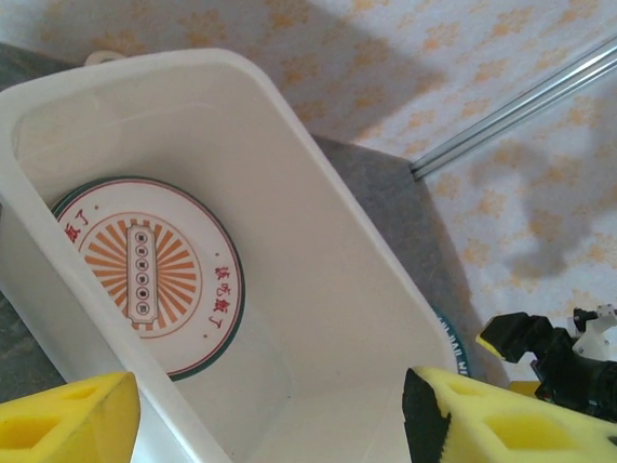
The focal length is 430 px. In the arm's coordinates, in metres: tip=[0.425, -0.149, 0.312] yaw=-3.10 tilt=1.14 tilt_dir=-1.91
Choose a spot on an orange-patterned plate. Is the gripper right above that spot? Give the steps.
Orange-patterned plate: at (147, 273)
Spot straight below the gripper: (10, 461)
Error right in the image ≈ 0.058 m
Error up in the image ≈ 0.144 m
Image right, in the arm's axes = (cos(yaw), sin(yaw)) = (cos(-3.10), sin(-3.10)) = (-0.999, -0.042)
Image up, in the arm's axes = (-sin(yaw), cos(yaw)) = (0.042, -0.999)
Move = error right × image right + error up × image up = 0.058 × (-0.999, -0.042) + 0.144 × (0.042, -0.999) = (-0.052, -0.146) m
Goal = tip + move = (0.425, -0.149) + (-0.052, -0.146) = (0.373, -0.295) m
Length of the move = √((-0.052)² + (-0.146)²) = 0.155 m
Lined up (within 0.02 m)? 0.155 ≥ 0.02, so no
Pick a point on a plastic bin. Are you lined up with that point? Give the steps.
Plastic bin: at (347, 296)
Spot straight below the gripper: (10, 461)
Error right in the image ≈ 0.216 m
Error up in the image ≈ 0.134 m
Image right, in the arm's axes = (cos(yaw), sin(yaw)) = (cos(-3.10), sin(-3.10)) = (-0.999, -0.042)
Image up, in the arm's axes = (-sin(yaw), cos(yaw)) = (0.042, -0.999)
Move = error right × image right + error up × image up = 0.216 × (-0.999, -0.042) + 0.134 × (0.042, -0.999) = (-0.210, -0.143) m
Goal = tip + move = (0.425, -0.149) + (-0.210, -0.143) = (0.215, -0.292) m
Length of the move = √((-0.210)² + (-0.143)²) = 0.254 m
Lined up (within 0.02 m)? 0.254 ≥ 0.02, so no
